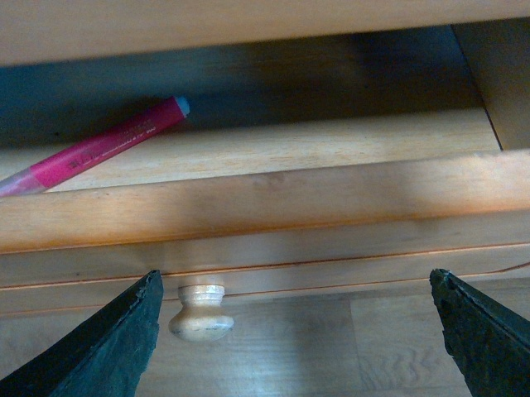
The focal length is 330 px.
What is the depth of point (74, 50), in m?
0.074
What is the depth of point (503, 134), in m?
0.183
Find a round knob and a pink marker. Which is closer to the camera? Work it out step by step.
Round knob: pixel (202, 313), depth ≈ 11.1 cm
Pink marker: pixel (99, 149), depth ≈ 19.0 cm
Comparison: 11.1 < 19.0
Closer to the camera: round knob
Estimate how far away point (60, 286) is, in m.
0.107
